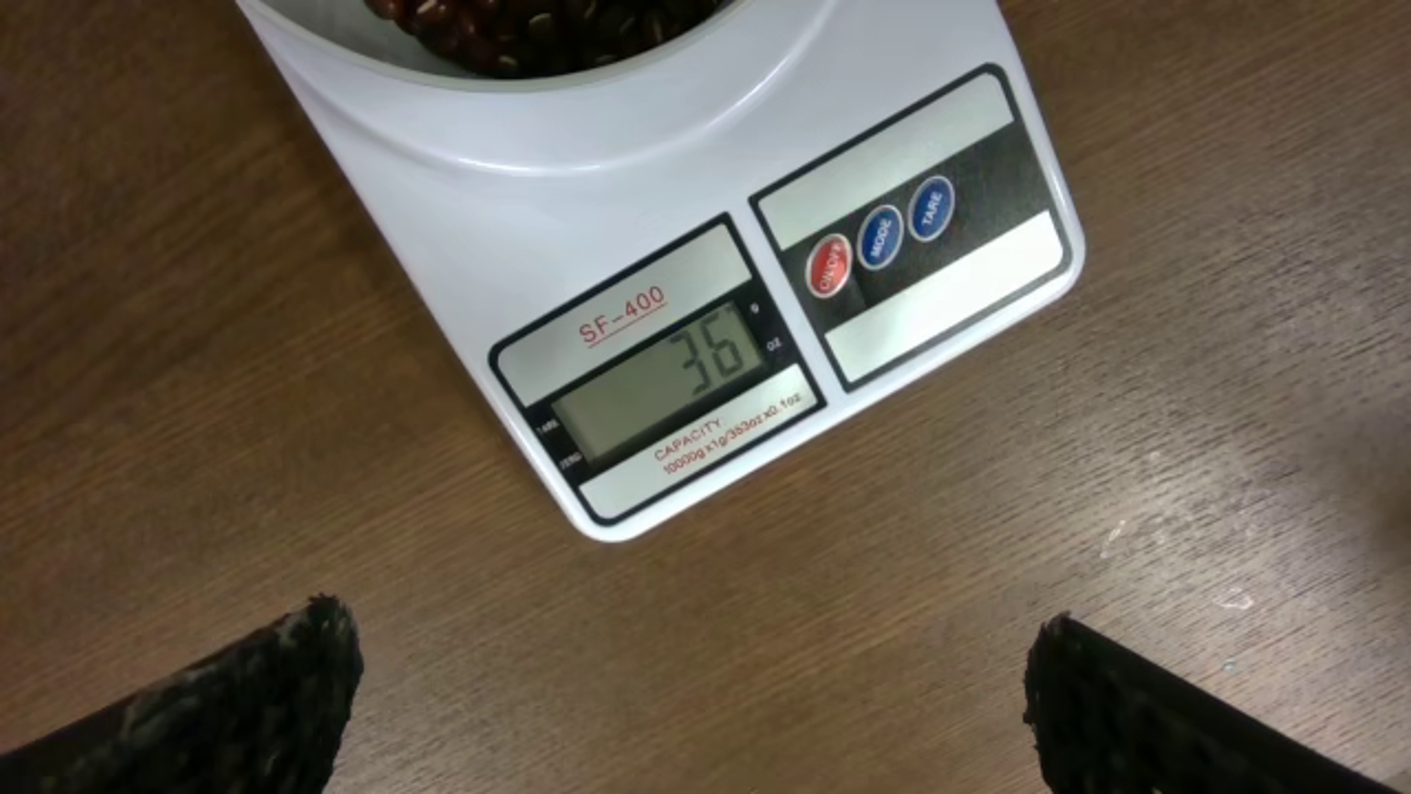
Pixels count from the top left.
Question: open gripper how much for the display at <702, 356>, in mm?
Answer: 17 millimeters

